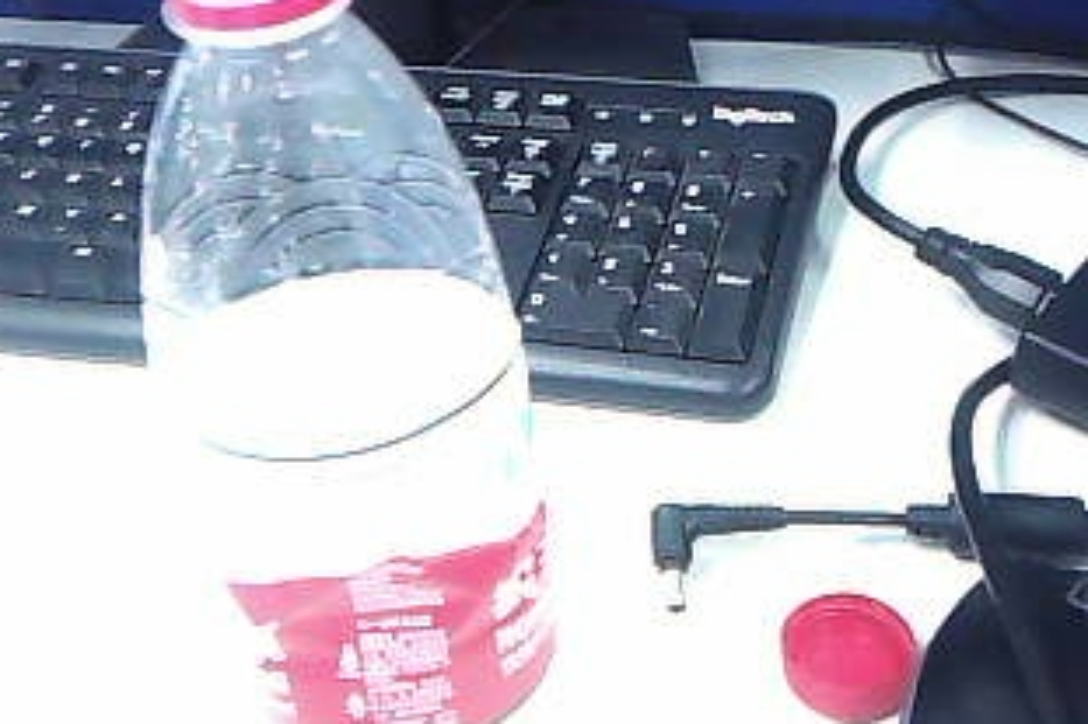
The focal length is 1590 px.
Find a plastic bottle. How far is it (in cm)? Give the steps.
Position in the image: (330, 309)
Edge pixels: (152, 356), (493, 263)
Apparent size = √((493 − 152)² + (356 − 263)²) = 353 px
Real size ≈ 6.6 cm
Depth = focal length × real size / apparent size = 1590 × 6.6 / 353 = 29.7 cm
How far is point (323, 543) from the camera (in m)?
0.314
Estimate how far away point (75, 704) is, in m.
0.416
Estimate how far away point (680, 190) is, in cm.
54.2
